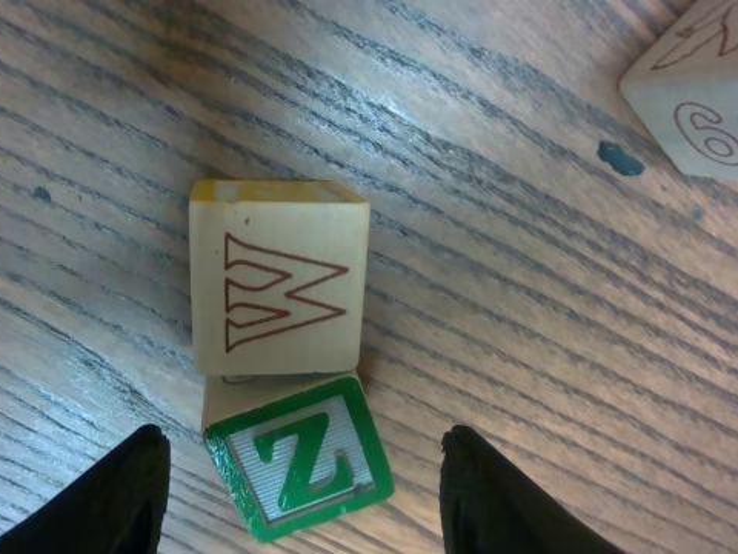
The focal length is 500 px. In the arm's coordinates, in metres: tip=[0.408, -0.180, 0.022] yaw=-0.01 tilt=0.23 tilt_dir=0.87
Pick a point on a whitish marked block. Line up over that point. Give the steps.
Whitish marked block: at (291, 436)
Spot straight below the gripper: (293, 454)
Offset right in the picture ≈ 0.000 m
Offset up in the picture ≈ 0.006 m
Picture right, in the arm's axes = (cos(yaw), sin(yaw)) = (cos(-0.01), sin(-0.01)) = (1.000, -0.010)
Picture up, in the arm's axes = (-sin(yaw), cos(yaw)) = (0.010, 1.000)
Move = offset right × picture right + offset up × picture up = 0.000 × (1.000, -0.010) + 0.006 × (0.010, 1.000) = (0.000, 0.006) m
Goal = tip + move = (0.408, -0.180) + (0.000, 0.006) = (0.408, -0.174) m
Distance to move = √(0.000² + 0.006²) = 0.006 m
Lined up before the move (within 0.02 m)? 0.006 < 0.02, so yes
